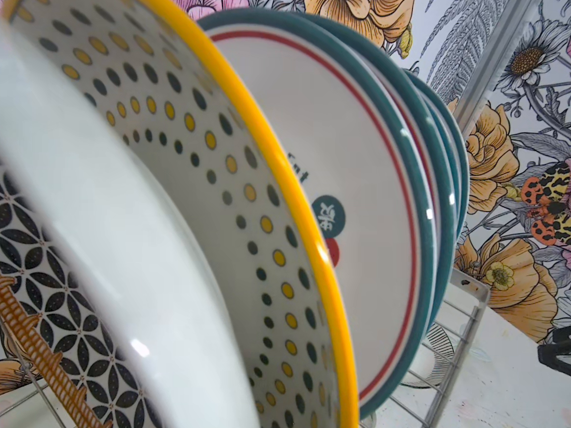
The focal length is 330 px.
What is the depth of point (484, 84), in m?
0.701
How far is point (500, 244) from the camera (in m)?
0.767
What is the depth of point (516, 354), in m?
0.664
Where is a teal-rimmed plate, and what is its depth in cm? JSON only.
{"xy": [327, 105], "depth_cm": 13.1}
